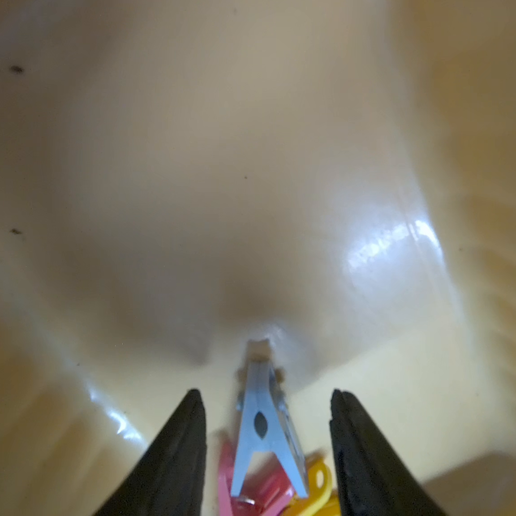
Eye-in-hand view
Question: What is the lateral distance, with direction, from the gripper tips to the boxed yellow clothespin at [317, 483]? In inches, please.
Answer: Lining my fingers up with the boxed yellow clothespin at [317, 483] takes a sideways move of 0.7 inches to the right.

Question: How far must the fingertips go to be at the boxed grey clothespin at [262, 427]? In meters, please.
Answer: The boxed grey clothespin at [262, 427] sits 0.015 meters from the gripper's fingertips.

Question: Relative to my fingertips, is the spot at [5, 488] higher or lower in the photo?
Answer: The spot at [5, 488] is lower in the photo.

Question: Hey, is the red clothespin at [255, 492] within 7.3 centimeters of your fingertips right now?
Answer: yes

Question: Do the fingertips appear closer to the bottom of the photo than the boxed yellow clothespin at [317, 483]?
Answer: No.

